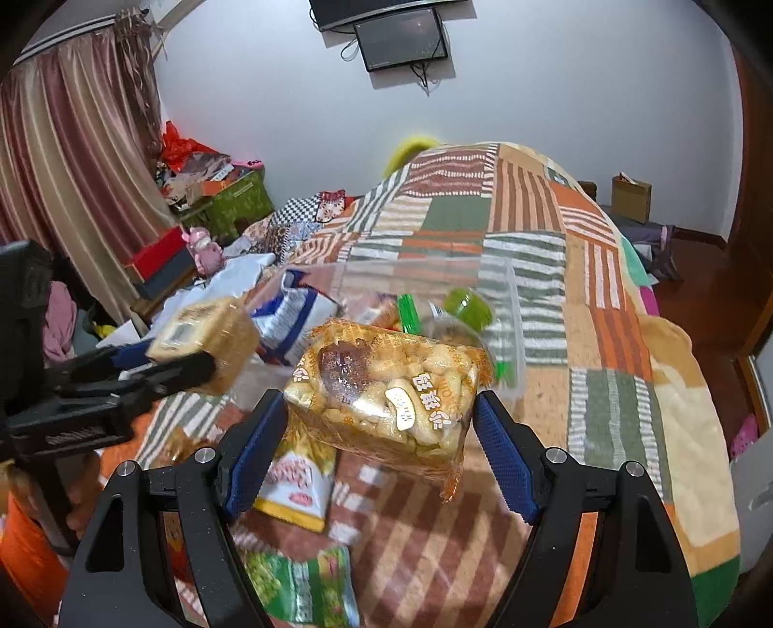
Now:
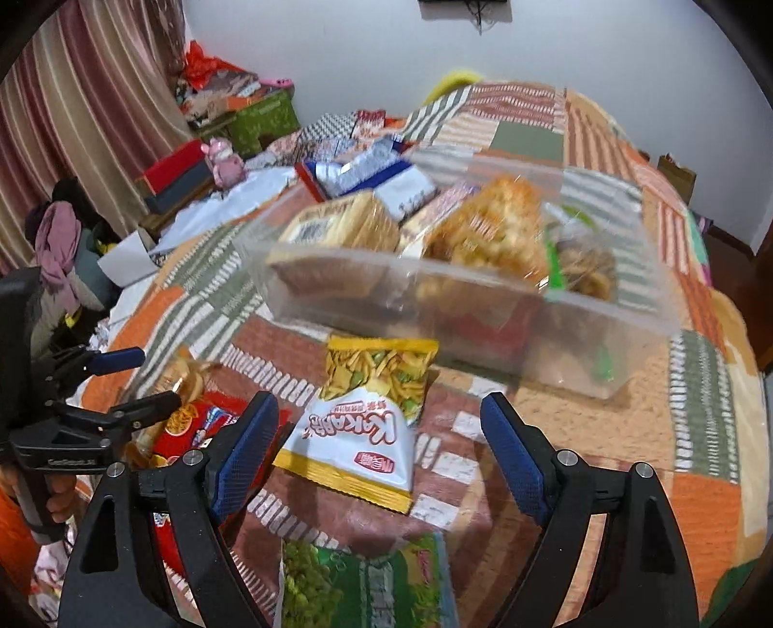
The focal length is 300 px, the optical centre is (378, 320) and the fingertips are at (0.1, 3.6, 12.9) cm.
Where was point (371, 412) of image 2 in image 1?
[296, 467]
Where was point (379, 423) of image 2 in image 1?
[302, 474]
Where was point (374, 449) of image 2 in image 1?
[300, 491]
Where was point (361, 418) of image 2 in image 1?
[291, 470]
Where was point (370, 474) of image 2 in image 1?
[298, 507]
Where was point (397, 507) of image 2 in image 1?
[315, 529]
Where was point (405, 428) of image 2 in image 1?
[320, 477]
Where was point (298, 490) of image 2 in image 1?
[258, 521]
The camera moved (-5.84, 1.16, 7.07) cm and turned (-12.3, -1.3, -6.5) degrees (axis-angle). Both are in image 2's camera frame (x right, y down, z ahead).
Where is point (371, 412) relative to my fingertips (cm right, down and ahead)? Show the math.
Same point in image 1: (296, 467)
Lens distortion: too large to triangulate
Estimated depth ≈ 13.5 cm
Right of the camera ≈ -0.3 cm
Down from the camera ≈ 4.3 cm
Offset = (right, down, depth) - fingertips = (-0.3, 4.3, 13.5) - (0.1, 3.6, 12.9) = (-0.4, 0.7, 0.6) cm
Between the fingers? yes
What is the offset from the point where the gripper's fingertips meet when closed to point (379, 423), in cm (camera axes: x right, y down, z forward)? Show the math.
Same point in image 1: (302, 474)
Lens distortion: too large to triangulate
Estimated depth ≈ 13.2 cm
Right of the camera ≈ 0.0 cm
Down from the camera ≈ 4.7 cm
Offset = (right, down, depth) - fingertips = (0.0, 4.7, 13.2) - (0.1, 3.6, 12.9) = (-0.1, 1.1, 0.3) cm
Between the fingers? maybe
